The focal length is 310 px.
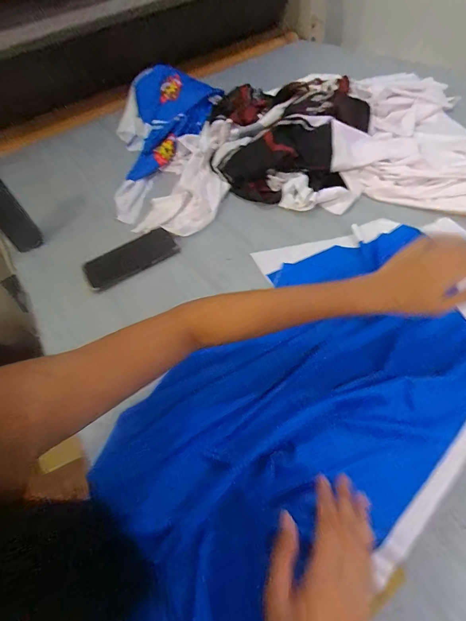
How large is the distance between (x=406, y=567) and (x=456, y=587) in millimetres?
40

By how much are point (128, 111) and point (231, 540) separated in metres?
1.00

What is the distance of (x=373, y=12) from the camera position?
1212 mm

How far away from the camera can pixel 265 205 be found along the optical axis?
64.2cm

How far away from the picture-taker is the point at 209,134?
735mm

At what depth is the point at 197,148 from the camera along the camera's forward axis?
0.75 meters

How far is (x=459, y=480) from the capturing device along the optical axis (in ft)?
1.06

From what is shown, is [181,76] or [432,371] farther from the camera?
[181,76]

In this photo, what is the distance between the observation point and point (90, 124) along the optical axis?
1019mm

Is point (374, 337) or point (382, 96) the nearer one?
point (374, 337)

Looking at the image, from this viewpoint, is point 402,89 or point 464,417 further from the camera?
point 402,89

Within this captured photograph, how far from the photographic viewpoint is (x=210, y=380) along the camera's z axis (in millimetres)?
418

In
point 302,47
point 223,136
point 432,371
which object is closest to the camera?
point 432,371

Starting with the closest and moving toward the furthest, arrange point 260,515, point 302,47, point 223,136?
point 260,515 < point 223,136 < point 302,47

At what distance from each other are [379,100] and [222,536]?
0.89 m

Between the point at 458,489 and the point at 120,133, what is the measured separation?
1.07 meters

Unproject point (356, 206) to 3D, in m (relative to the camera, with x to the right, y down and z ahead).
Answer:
(0.233, -0.195, 0.590)

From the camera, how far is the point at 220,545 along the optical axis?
31.4 centimetres

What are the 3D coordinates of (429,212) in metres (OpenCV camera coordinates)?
(0.345, -0.172, 0.552)

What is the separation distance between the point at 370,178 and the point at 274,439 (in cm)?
52.8

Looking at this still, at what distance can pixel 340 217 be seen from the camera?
57.7 centimetres

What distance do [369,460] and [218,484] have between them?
0.551 feet

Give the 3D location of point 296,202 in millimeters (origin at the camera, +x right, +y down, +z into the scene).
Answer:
(120, -206, 598)
